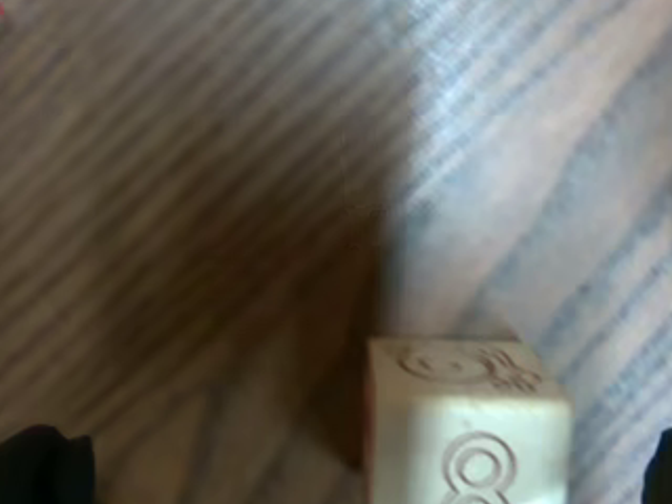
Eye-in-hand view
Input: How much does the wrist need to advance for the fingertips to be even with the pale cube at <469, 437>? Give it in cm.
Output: 0.9 centimeters
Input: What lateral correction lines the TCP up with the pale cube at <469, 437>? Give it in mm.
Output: right: 20 millimeters
